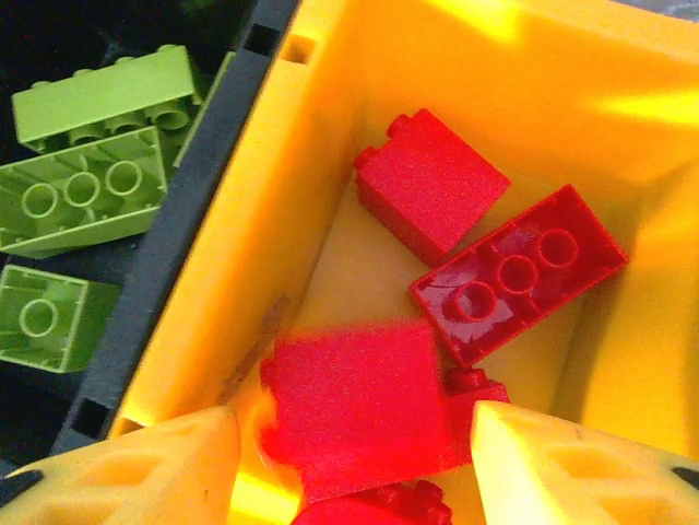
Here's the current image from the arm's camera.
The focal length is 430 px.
is the yellow bin at pixel x=566, y=92 right of your jaws? -> Yes.
Tell me whether the yellow bin at pixel x=566, y=92 needs to go down or up in the image to reach the red lego at pixel x=426, y=185. -> Down.
which direction does the yellow bin at pixel x=566, y=92 need to be dragged to reach the red lego at pixel x=426, y=185, right or left? -> Left.
